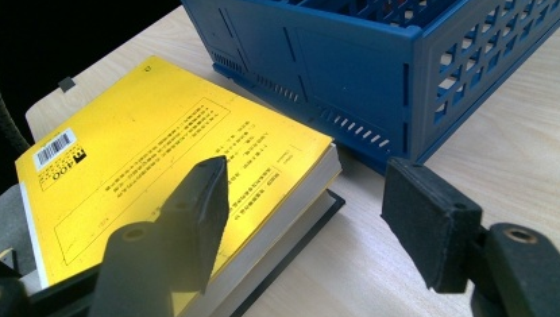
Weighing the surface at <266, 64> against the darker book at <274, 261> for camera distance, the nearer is the darker book at <274, 261>.
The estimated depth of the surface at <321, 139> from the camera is 0.14 m.
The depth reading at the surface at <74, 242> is 0.16 m.
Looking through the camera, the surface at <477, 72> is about 0.18 m away.
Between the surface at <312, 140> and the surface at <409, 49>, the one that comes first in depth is the surface at <409, 49>.
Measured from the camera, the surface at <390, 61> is 0.13 m away.
